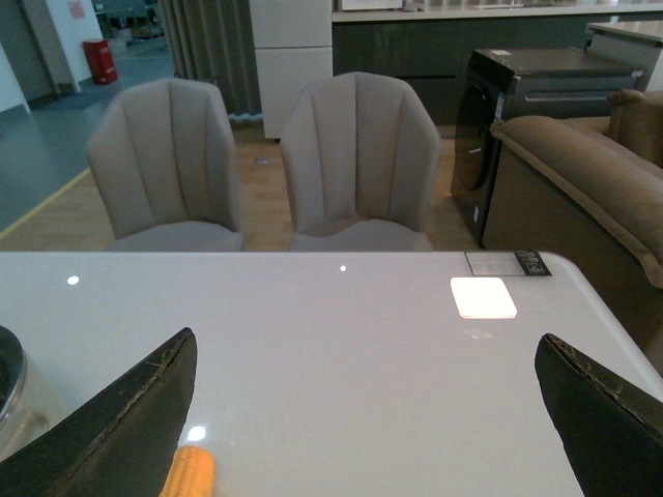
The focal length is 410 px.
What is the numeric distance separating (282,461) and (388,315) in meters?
0.280

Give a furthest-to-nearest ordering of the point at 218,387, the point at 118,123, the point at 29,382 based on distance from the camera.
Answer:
the point at 118,123 → the point at 218,387 → the point at 29,382

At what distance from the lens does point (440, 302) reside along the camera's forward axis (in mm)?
665

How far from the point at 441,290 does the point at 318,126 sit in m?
0.631

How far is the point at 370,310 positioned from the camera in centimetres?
65.5

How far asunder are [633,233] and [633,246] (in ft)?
0.120

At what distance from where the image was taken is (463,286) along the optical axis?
2.300 ft

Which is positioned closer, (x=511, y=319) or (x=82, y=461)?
(x=82, y=461)

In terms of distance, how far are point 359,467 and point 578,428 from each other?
0.401 metres

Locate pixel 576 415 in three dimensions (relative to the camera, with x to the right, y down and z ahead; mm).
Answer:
(51, 34, 85)

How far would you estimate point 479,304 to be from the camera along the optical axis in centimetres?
65.9

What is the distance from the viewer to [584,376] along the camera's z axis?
0.083 meters

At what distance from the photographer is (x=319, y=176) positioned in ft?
3.846

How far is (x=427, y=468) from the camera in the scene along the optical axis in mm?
435

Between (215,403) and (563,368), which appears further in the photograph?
(215,403)

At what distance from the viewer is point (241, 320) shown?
25.22 inches

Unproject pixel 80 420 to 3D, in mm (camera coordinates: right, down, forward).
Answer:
(-42, 28, 69)

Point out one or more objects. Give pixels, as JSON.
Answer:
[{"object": "brown sofa", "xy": [591, 176]}]
